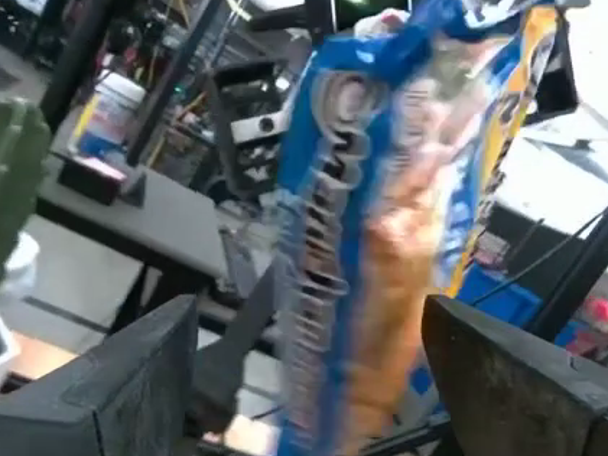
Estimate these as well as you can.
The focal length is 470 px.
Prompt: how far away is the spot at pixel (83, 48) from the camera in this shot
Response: 80.9 cm

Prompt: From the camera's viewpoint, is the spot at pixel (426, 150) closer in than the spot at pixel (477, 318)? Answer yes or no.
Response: no

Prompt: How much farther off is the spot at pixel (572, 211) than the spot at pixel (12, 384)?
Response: 331.2 cm

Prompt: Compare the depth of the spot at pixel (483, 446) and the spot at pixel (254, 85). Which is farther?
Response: the spot at pixel (254, 85)

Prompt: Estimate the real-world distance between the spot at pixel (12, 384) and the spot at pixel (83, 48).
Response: 58.2 cm

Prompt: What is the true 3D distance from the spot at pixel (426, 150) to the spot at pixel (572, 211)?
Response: 427.3 cm

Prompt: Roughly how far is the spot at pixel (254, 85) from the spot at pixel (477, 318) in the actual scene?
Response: 15.3 cm

